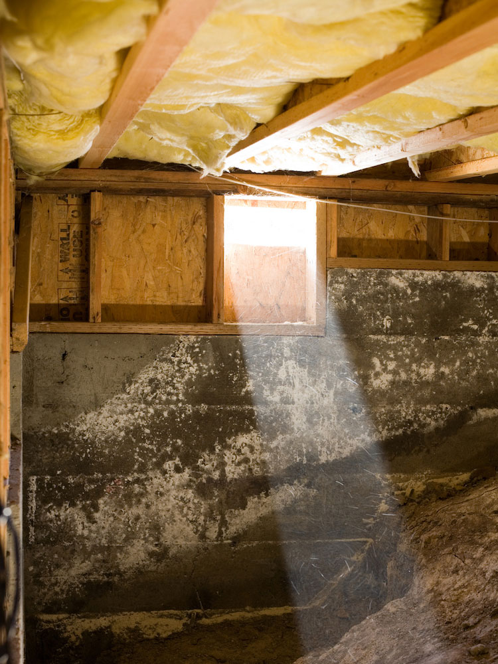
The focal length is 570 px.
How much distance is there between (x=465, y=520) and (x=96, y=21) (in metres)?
3.05

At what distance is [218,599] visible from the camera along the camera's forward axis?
10.6 ft

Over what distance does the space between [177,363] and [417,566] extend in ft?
5.72

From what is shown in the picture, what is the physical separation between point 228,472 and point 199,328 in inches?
32.6

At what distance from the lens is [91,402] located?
310 cm

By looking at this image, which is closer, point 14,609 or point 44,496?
point 14,609

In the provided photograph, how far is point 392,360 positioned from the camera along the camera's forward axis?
11.2ft

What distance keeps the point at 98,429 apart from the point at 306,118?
1977 mm

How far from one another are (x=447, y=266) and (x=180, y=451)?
6.29 ft

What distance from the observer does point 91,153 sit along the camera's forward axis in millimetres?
2547

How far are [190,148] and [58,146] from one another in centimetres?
64

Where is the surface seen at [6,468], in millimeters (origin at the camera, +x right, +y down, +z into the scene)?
(-707, 397, 1673)

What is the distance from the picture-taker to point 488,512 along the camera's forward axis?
321cm

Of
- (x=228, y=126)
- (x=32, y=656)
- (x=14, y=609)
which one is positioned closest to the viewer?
(x=14, y=609)

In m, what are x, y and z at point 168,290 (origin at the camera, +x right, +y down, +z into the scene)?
(-0.46, -0.24, 3.31)

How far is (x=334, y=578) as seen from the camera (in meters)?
3.33

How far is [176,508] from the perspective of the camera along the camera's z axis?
318 cm

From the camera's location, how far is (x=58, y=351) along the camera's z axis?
121 inches

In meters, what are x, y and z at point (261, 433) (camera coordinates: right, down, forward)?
(0.07, 0.58, 3.28)

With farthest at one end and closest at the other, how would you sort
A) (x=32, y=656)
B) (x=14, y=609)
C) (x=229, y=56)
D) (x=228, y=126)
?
(x=32, y=656) → (x=228, y=126) → (x=229, y=56) → (x=14, y=609)

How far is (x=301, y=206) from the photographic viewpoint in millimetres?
3455

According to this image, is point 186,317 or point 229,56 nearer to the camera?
point 229,56
